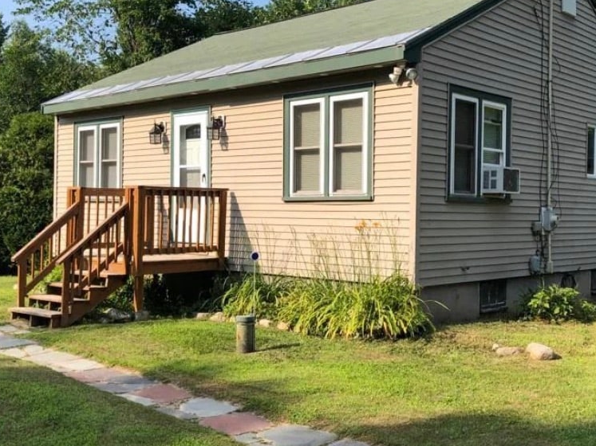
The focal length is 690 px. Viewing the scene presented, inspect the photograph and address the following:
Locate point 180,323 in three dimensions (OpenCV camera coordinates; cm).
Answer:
(-145, 125, 868)

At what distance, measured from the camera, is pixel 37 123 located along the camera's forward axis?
53.5ft

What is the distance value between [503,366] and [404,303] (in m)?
1.54

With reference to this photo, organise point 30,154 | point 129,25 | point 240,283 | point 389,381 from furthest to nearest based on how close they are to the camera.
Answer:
point 129,25, point 30,154, point 240,283, point 389,381

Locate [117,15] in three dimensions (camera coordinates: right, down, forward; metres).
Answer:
(-6.71, -7.76, 26.17)

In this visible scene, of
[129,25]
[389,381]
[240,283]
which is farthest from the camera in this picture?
[129,25]

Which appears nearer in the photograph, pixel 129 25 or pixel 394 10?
pixel 394 10

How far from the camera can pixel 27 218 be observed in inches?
613

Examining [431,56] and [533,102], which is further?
[533,102]

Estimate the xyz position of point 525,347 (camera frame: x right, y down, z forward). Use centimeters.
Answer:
(238, 131, 710)

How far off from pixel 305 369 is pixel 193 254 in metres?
3.90

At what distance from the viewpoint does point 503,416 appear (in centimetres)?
480

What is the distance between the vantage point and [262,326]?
8352 mm

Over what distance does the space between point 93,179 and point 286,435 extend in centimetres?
919

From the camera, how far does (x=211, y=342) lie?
7.41 metres

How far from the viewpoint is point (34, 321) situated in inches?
342

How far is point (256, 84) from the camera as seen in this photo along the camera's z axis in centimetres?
942

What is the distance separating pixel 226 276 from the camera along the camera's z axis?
10.1 m

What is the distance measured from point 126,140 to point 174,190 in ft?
10.2

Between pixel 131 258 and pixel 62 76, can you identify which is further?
pixel 62 76

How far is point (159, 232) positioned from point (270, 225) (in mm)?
1504

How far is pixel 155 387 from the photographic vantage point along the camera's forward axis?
576 centimetres

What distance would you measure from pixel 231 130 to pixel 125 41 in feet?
58.2
